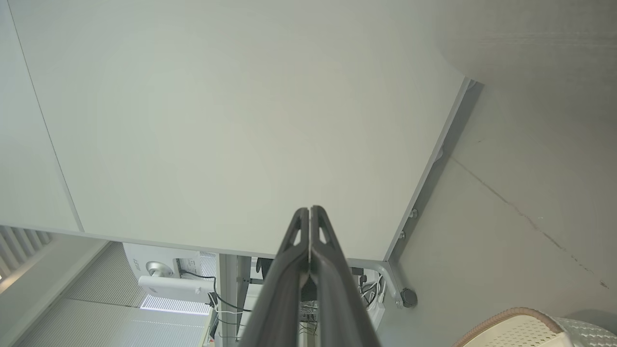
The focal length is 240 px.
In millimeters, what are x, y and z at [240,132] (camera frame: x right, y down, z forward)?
(-189, -113, 665)

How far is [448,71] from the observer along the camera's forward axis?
0.599 meters

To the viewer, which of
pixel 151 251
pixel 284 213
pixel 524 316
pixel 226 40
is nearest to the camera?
pixel 524 316

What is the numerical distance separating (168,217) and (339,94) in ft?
2.220

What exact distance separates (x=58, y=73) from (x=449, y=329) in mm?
1217

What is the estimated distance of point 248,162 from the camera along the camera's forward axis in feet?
2.319

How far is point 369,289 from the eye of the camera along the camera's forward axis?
1.095 meters

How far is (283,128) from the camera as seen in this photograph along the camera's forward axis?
2.175 feet

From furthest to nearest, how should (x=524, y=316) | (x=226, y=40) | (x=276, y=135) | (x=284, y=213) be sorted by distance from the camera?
(x=284, y=213) > (x=276, y=135) > (x=226, y=40) > (x=524, y=316)

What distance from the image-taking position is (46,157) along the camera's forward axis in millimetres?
680

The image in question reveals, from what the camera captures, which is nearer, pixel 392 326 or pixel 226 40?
pixel 226 40

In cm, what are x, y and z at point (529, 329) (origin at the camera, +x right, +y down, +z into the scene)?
(30.5, 21.5, 30.9)

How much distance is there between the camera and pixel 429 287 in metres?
0.716

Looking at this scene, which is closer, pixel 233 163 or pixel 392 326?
pixel 233 163

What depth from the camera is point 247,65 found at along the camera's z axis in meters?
0.589

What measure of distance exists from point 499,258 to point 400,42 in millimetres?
544

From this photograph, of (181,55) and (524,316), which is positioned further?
(181,55)

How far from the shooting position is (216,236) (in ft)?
2.730

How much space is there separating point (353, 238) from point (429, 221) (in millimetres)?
261

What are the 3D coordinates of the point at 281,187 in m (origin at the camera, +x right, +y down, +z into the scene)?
(-0.081, 0.047, 0.749)

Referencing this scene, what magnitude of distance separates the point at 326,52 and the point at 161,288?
1.308m

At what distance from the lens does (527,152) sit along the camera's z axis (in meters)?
0.471

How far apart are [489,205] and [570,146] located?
199 mm
